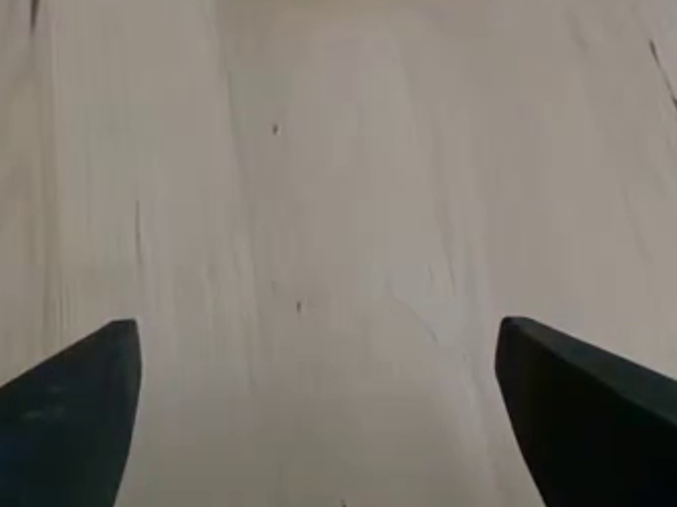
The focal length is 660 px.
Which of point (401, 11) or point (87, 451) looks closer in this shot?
point (87, 451)

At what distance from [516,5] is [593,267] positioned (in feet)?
0.24

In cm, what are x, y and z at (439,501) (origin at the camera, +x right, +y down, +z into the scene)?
(2.2, 5.5, 14.9)

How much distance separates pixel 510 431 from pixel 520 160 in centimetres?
6.6

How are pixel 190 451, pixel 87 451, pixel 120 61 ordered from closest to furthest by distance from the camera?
pixel 87 451 < pixel 190 451 < pixel 120 61

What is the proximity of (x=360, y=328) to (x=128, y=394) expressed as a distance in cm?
7.2

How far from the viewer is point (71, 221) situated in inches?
6.29

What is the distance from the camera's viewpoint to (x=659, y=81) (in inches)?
7.11

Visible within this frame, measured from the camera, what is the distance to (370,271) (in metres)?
0.16

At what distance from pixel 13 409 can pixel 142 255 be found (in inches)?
3.66

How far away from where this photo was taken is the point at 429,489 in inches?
5.88

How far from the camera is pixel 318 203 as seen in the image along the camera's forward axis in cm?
16.6

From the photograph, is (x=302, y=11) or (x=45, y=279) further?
(x=302, y=11)

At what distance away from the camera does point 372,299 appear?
0.16m

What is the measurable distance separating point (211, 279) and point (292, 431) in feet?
0.13

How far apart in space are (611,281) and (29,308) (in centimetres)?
14.0

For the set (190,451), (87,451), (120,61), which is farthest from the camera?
(120,61)

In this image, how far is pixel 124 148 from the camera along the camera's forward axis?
0.17 meters

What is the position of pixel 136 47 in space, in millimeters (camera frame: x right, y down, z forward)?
(-55, -56, 174)

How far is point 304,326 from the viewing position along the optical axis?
0.515 feet

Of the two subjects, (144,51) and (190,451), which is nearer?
(190,451)

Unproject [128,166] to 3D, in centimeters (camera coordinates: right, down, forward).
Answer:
(-5.4, -2.2, 16.5)

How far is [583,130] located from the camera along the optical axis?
0.576 feet
